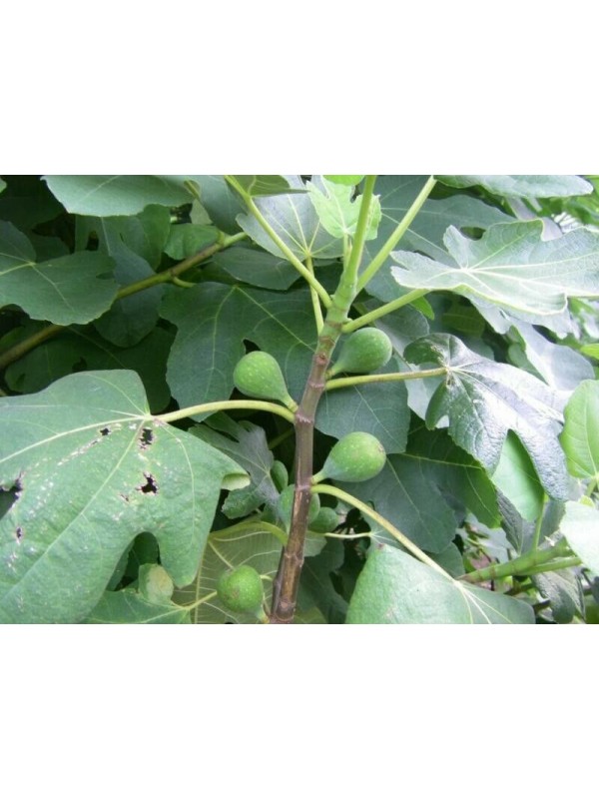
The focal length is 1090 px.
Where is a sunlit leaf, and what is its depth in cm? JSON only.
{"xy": [424, 596], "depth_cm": 66.7}
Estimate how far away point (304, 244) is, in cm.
78.7
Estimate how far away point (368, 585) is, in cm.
65.7
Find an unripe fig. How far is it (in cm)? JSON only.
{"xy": [353, 459], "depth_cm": 70.0}
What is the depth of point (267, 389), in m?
0.716
